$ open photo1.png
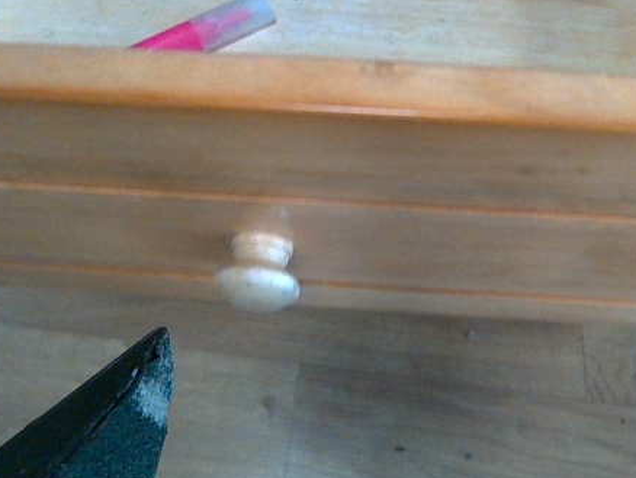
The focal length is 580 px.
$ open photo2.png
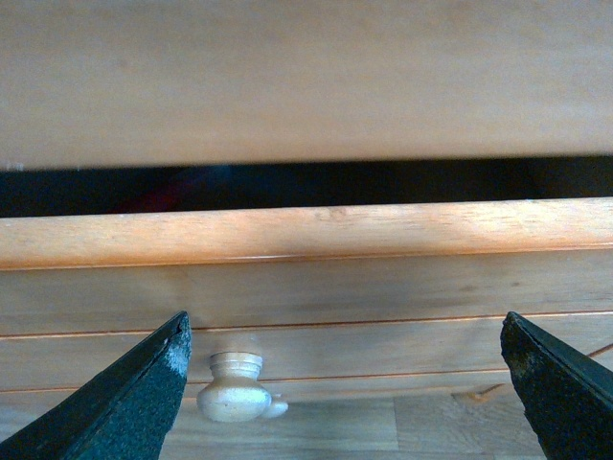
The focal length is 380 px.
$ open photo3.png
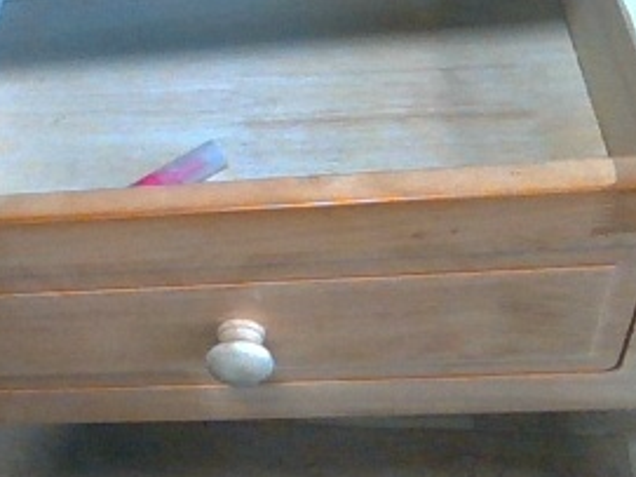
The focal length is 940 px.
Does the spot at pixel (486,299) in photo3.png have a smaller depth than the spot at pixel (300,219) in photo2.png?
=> nope
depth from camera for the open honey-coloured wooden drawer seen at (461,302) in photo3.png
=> ~13.5 inches
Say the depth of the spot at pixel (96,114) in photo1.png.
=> ~4.7 inches
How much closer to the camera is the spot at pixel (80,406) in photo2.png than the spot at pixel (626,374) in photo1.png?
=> 16.0 inches
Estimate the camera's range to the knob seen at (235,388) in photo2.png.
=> ~4.4 inches
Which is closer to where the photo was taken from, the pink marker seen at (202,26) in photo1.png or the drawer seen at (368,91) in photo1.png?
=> the drawer
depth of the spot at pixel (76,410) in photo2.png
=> ~2.6 inches
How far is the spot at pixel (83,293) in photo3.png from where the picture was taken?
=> ~13.2 inches
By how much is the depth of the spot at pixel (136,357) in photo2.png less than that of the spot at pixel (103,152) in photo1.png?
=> 2.2 inches
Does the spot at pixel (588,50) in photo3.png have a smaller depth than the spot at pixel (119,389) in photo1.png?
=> nope
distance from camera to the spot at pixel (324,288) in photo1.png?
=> ~8.3 inches
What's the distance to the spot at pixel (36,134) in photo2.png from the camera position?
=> ~2.8 inches
